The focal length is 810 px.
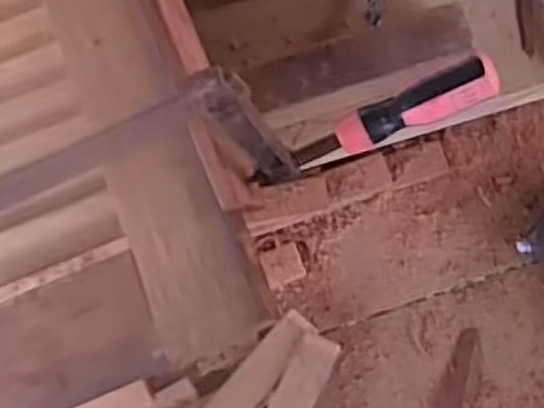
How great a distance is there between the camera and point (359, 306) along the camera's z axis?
0.68 meters

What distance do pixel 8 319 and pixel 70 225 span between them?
0.06 meters

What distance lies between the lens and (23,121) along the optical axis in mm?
555

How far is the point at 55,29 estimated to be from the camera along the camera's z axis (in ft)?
1.81

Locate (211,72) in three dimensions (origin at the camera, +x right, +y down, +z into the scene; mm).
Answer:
(-27, -65, 419)

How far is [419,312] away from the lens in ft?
2.21

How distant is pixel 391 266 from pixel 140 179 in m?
0.25

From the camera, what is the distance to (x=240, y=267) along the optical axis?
49.2cm

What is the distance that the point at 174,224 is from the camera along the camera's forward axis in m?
0.51

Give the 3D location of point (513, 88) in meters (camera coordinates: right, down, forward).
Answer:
(0.184, -0.089, 0.596)

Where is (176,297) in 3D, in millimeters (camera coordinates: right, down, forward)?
(-50, 53, 501)

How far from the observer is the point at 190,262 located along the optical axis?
0.50 metres

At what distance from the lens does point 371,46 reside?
0.54 metres

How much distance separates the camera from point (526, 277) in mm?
656

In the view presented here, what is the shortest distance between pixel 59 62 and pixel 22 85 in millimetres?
28
